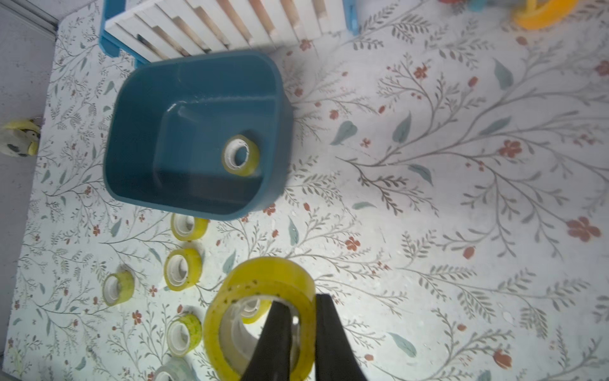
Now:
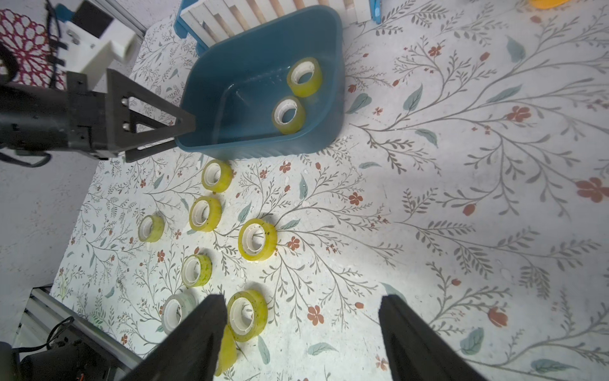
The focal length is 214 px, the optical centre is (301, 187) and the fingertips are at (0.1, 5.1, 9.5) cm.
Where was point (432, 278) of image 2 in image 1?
[439, 324]
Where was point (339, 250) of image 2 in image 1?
[341, 301]
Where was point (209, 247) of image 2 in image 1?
[194, 305]
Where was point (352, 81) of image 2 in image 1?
[333, 106]
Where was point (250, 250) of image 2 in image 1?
[245, 310]
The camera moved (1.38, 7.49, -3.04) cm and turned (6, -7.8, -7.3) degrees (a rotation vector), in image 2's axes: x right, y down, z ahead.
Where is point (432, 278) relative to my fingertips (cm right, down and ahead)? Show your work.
In image 1: (439, 324)
Lens distortion: small
With the camera's turn undone = (439, 324) rotated by (-6, 7.8, 7.3) degrees = (475, 398)
Shift in y = 398 - 278 = 120 px
Pixels from centre = 398 - 187 = 211 px
Depth = (focal length * move down - pixels from centre * move ahead) / shift = (214 * 7.49 - 211 * (-3.04)) / 120 = (1602.86 - (-641.44)) / 120 = 2244.3 / 120 = 18.7 cm
Right of the camera ≈ 11.5 cm
Down from the camera ≈ 7.4 cm
From the fingertips = (right, down, depth) - fingertips = (11.5, 7.4, 18.7) - (0.1, 5.1, 9.5) = (11.4, 2.3, 9.2) cm
If I closed now, would that point be between the fingertips? no
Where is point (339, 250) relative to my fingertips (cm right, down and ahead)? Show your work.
In image 1: (341, 301)
Lens distortion: small
With the camera's turn undone = (341, 301) rotated by (-6, 7.8, 7.3) degrees = (358, 343)
Shift in y = 343 - 250 = 93 px
Pixels from centre = 343 - 187 = 156 px
Depth = (focal length * move down - pixels from centre * move ahead) / shift = (214 * 7.49 - 156 * (-3.04)) / 93 = (1602.86 - (-474.24)) / 93 = 2077.1 / 93 = 22.3 cm
Right of the camera ≈ 4.0 cm
Down from the camera ≈ 6.1 cm
From the fingertips = (right, down, depth) - fingertips = (4.0, 6.1, 22.3) - (0.1, 5.1, 9.5) = (3.9, 1.0, 12.8) cm
If I closed now, would that point be between the fingertips? no
